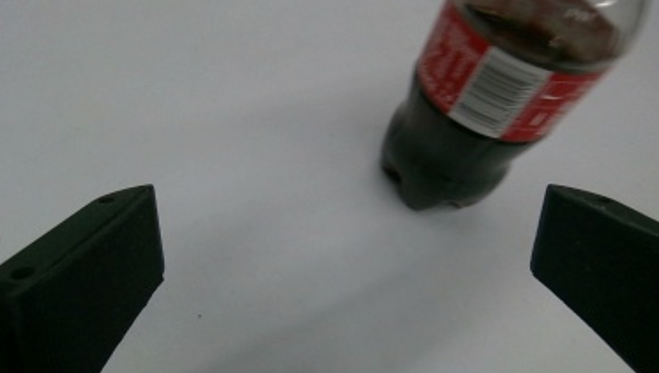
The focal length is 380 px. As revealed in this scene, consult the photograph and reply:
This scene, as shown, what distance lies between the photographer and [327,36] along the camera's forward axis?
0.846ft

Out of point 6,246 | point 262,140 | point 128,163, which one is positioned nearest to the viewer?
point 6,246

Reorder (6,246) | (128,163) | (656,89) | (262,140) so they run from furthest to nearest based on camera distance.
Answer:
(656,89)
(262,140)
(128,163)
(6,246)

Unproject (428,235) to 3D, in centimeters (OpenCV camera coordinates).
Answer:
(4.9, 2.5, 19.0)

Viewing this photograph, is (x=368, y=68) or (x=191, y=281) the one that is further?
(x=368, y=68)

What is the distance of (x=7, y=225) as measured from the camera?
152mm

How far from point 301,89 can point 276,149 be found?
48mm

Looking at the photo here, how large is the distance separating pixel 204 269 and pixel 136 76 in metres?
0.120

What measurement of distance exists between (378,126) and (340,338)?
0.397ft

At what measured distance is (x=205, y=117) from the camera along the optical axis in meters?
0.202

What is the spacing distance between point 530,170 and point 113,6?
0.273 meters

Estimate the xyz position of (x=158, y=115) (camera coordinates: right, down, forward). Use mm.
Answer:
(-89, -37, 197)

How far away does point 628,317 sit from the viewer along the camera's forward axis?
0.240 ft

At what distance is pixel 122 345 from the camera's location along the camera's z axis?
137 mm

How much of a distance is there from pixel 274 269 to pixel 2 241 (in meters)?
0.110

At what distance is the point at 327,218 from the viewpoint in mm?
184

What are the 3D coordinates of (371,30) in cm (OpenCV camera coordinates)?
(3.0, -10.9, 27.0)

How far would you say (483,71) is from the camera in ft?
0.452

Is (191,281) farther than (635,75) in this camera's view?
No

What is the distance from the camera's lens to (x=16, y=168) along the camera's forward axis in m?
0.166

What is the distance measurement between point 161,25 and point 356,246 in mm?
180

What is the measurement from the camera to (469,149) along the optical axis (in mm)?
160

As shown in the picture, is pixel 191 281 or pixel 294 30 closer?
pixel 191 281
